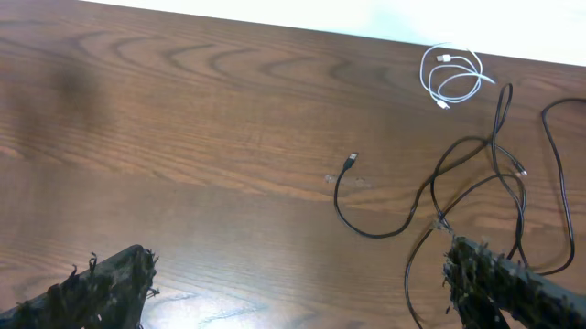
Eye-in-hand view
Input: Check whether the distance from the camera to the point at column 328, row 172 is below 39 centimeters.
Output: No.
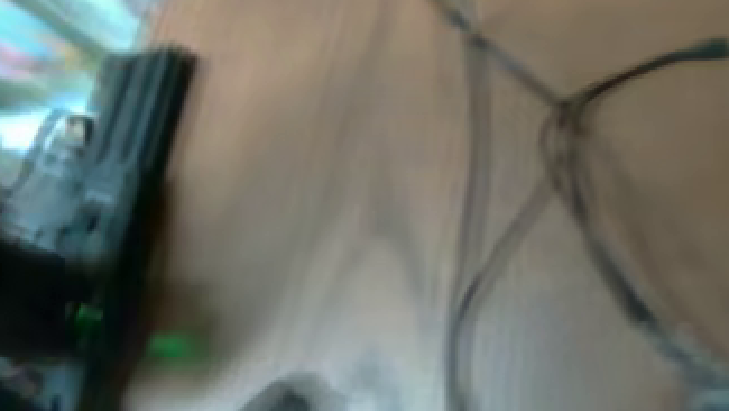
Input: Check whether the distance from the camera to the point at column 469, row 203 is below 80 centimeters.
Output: Yes.
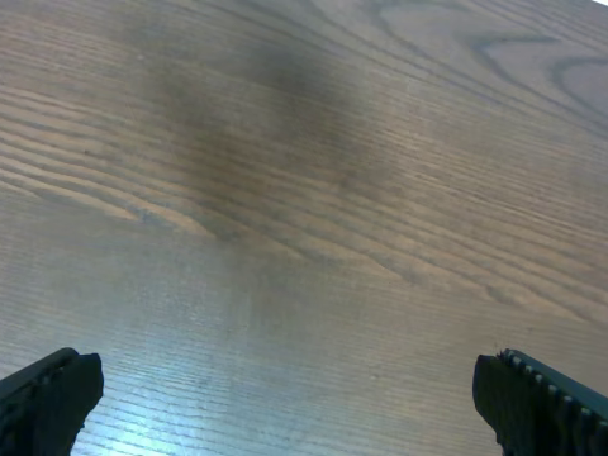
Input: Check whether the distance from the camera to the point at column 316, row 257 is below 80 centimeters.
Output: Yes.
